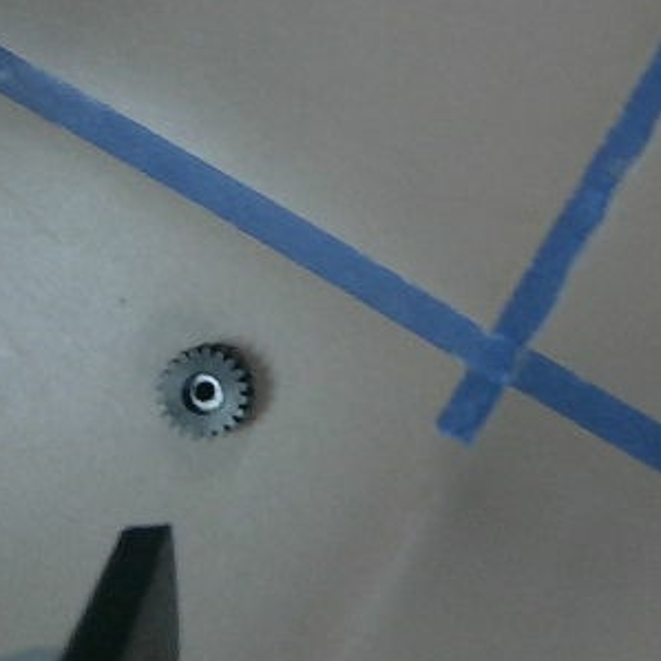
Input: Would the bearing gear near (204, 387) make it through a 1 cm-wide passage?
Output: no
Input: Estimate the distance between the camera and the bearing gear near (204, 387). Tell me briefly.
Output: Close to 24.4 cm.
